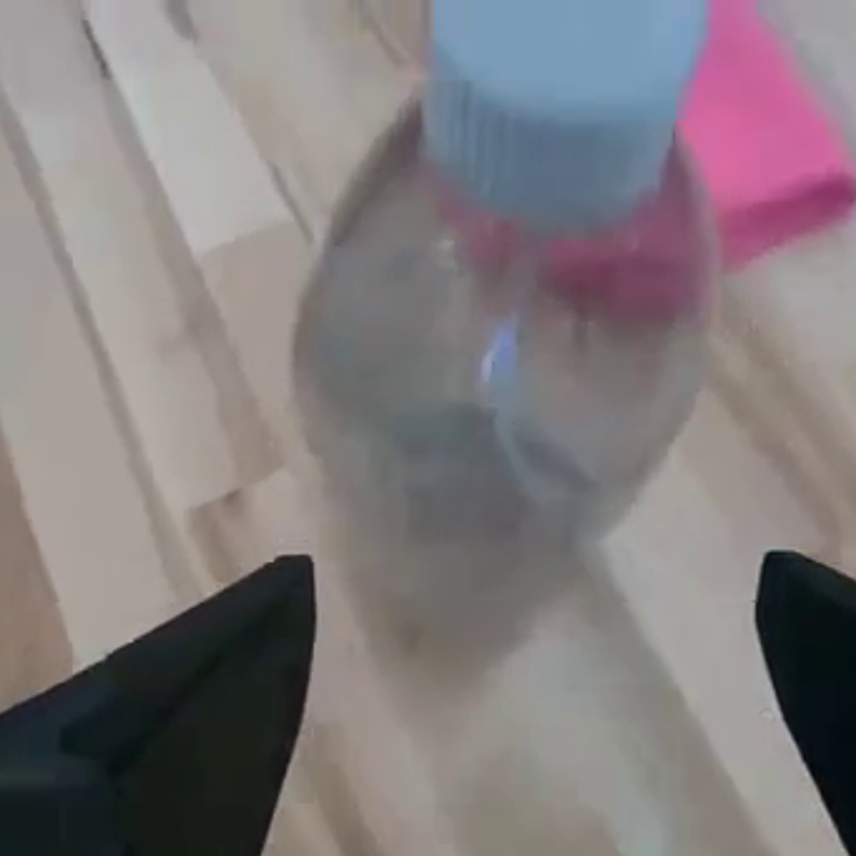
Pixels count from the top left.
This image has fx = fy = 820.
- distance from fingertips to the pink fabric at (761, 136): 0.295 meters
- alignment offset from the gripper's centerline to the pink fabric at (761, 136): right by 0.110 meters, up by 0.060 meters
